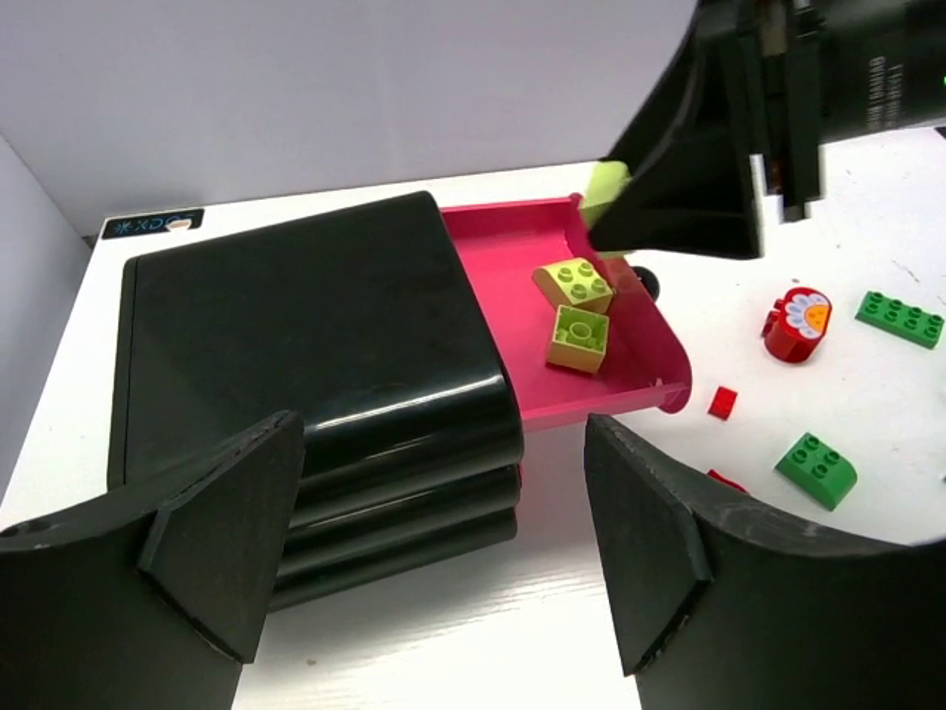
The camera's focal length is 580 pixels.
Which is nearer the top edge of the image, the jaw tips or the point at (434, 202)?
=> The point at (434, 202) is closer to the top edge than the jaw tips.
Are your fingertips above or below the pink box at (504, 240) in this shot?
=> The fingertips appear below the pink box at (504, 240) in the shot.
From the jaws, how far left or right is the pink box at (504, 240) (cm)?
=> Estimate: 3.4 cm right.
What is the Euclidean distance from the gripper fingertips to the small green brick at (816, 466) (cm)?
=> The small green brick at (816, 466) is 38.3 cm away.
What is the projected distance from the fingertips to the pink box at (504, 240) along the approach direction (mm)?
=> Around 245 mm forward.
